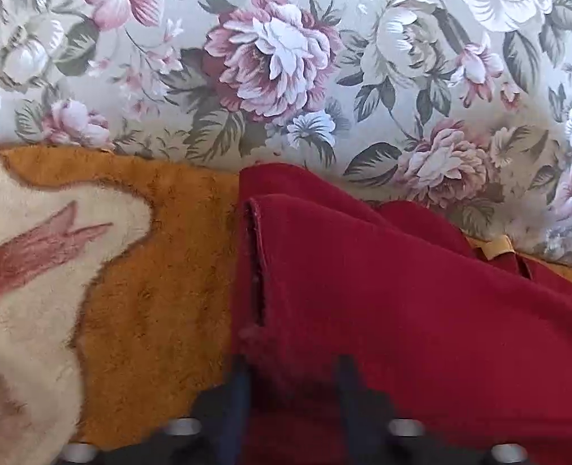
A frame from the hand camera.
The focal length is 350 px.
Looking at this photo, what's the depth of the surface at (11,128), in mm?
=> 206 mm
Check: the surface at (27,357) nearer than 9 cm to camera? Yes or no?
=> No
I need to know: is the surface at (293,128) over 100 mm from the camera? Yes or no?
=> Yes
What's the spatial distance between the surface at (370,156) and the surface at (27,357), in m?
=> 0.242 m
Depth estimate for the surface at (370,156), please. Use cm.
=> 24.2 cm
